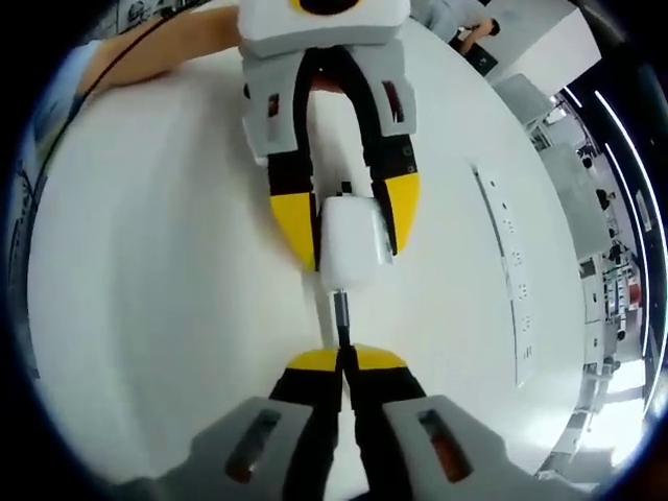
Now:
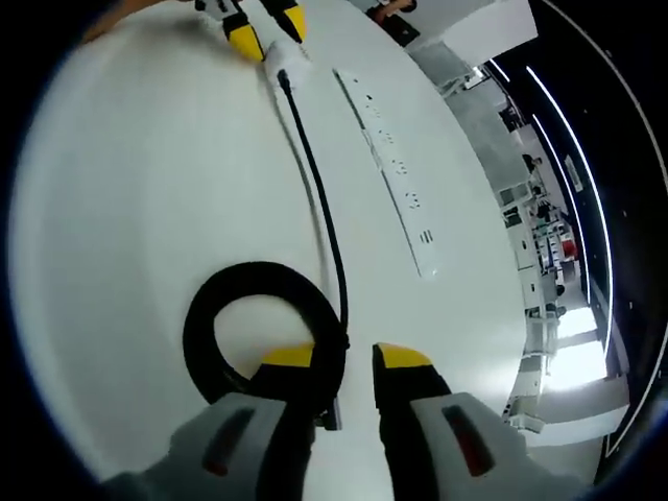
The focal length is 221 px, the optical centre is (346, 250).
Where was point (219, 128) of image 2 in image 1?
[404, 292]
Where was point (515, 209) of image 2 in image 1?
[590, 260]
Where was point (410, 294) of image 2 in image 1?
[506, 402]
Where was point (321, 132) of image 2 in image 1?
[477, 273]
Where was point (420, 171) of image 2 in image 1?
[533, 284]
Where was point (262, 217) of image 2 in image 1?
[437, 378]
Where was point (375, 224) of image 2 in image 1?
[500, 357]
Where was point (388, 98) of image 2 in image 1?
[512, 192]
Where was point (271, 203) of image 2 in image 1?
[444, 364]
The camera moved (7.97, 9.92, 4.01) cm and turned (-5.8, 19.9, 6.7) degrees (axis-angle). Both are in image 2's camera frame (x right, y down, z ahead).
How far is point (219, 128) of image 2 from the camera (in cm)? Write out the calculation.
In image 1: (404, 292)
Lens distortion: too large to triangulate
Depth: about 12.1 cm
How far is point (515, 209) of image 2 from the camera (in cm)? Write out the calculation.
In image 1: (590, 260)
Lens distortion: too large to triangulate
Depth: about 158.1 cm
